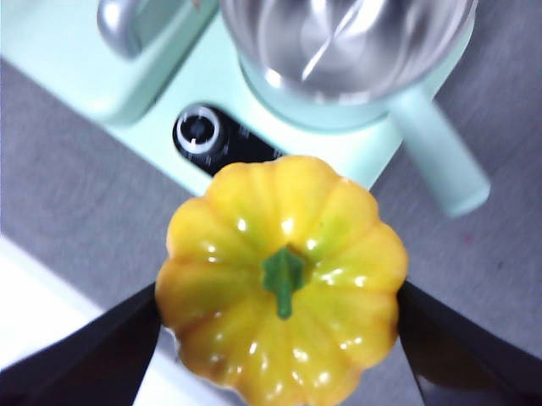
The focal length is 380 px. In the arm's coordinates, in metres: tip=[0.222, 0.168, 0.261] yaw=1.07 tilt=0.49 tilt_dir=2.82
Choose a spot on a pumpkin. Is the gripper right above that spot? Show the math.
Pumpkin: pixel (281, 280)
Where the gripper would land: (280, 293)
Offset right in the picture: about 0.002 m
Offset up in the picture: about 0.006 m
Picture right, in the arm's axes = (cos(yaw), sin(yaw)) = (cos(1.07), sin(1.07)) = (0.480, 0.877)
Picture up, in the arm's axes = (-sin(yaw), cos(yaw)) = (-0.877, 0.480)
Move = offset right * picture right + offset up * picture up = 0.002 * (0.480, 0.877) + 0.006 * (-0.877, 0.480) = (-0.004, 0.005) m
New position = tip + move = (0.222, 0.168) + (-0.004, 0.005) = (0.218, 0.173) m
Distance to move = sqrt((-0.004)^2 + 0.005^2) = 0.006 m
Lined up (within 0.02 m)? 0.006 < 0.02, so yes
